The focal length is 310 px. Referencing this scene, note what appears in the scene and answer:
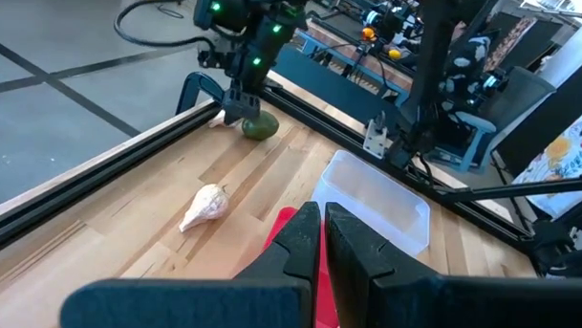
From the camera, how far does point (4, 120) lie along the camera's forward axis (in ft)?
4.753

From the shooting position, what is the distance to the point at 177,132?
1.587 feet

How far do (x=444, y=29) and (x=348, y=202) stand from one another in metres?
0.319

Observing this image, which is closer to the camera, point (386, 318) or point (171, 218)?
point (386, 318)

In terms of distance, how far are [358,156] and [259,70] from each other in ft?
1.091

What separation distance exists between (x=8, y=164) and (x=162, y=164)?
4.286 feet

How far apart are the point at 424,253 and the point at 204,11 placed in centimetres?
51.1

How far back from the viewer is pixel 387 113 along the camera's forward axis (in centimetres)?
83.6

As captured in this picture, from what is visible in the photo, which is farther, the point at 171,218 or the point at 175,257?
the point at 171,218

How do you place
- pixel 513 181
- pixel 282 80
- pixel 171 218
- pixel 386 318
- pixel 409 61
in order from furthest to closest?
pixel 513 181, pixel 409 61, pixel 282 80, pixel 171 218, pixel 386 318

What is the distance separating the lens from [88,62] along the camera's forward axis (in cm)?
207.8

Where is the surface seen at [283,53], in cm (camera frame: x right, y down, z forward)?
(-4.1, -60.0, 167.6)

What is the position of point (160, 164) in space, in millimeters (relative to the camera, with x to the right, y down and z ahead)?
(-184, 1, 439)

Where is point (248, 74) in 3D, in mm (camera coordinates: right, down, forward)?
(-64, -137, 474)

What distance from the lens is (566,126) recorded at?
3108 mm

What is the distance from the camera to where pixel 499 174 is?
11.593 feet

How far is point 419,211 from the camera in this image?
1.739 feet

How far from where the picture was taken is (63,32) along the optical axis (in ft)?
7.355

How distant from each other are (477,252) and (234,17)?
0.610 metres

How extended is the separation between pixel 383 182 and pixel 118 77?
2117mm

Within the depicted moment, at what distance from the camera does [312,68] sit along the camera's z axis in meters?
1.631

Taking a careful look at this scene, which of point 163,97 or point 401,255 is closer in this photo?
point 401,255

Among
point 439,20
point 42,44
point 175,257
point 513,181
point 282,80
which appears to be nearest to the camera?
point 175,257
